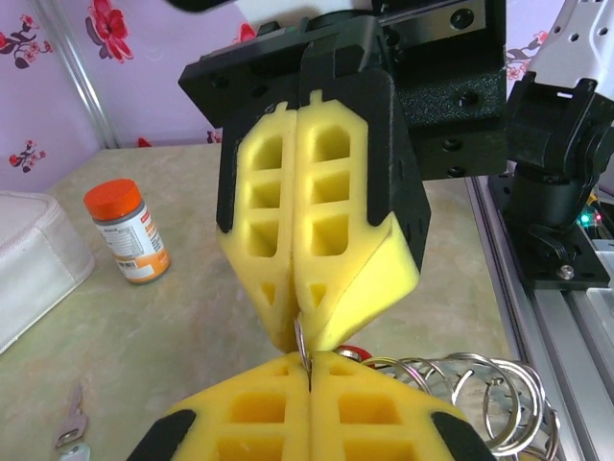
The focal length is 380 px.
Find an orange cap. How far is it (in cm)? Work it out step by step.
Location: (113, 199)
Edge pixels: (88, 210), (137, 189)
Span in pixels = √((137 - 88)² + (210 - 189)²) = 53 px
Actual span ≈ 5.0 cm
Distance = focal length · actual span / span in pixels = 380 · 5.0 / 53 = 35.8 cm
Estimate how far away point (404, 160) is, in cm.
10.0
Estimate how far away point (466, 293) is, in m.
0.349
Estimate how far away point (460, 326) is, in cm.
32.1
